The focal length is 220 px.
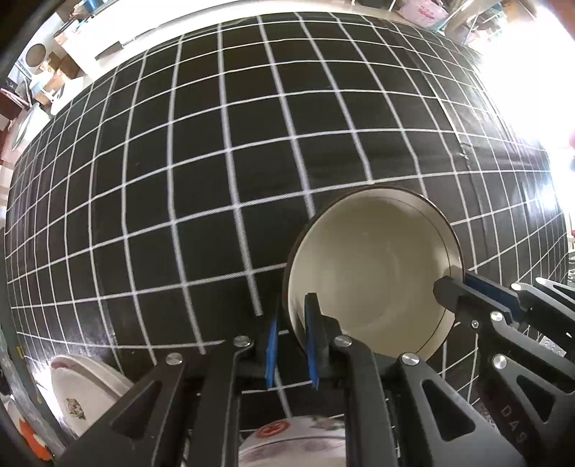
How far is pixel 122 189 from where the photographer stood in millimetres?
147

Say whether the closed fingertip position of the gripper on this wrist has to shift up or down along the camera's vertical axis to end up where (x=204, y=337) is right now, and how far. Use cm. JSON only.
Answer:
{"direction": "down", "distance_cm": 3.8}

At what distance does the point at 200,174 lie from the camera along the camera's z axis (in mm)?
154

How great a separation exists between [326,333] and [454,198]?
186 mm

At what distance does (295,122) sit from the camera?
163 mm

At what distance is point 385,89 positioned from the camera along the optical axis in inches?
6.86

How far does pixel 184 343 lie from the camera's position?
0.144 meters

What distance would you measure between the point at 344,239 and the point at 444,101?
23.8 cm

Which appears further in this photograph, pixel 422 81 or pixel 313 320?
pixel 422 81

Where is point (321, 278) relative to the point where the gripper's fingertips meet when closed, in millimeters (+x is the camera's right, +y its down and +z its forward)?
(19, -12, 2)

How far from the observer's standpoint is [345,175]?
16.2cm

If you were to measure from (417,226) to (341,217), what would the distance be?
5.5cm

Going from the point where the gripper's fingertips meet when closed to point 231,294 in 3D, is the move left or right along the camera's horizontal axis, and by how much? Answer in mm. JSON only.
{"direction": "left", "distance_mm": 43}

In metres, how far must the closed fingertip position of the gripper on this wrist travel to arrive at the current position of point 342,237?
0.049

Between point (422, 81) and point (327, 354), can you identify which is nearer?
point (327, 354)

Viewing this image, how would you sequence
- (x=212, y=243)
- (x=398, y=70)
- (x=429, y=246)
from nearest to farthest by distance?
(x=429, y=246), (x=212, y=243), (x=398, y=70)

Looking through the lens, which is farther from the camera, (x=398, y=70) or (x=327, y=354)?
(x=398, y=70)

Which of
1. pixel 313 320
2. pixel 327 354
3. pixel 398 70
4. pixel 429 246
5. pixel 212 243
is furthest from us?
pixel 398 70

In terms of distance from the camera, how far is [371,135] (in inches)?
6.57

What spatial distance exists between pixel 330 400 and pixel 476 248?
0.203 m

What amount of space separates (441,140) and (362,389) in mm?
239

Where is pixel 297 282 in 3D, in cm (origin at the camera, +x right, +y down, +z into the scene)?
(0.3, 2.4, 12.3)

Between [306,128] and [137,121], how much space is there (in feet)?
0.540

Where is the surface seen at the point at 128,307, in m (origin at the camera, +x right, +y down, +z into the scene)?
(-0.137, 0.056, 0.141)

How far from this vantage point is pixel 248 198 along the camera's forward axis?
156 mm

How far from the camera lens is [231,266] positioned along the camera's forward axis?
0.151 metres

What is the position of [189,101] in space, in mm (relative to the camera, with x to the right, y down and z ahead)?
(-95, -129, 157)
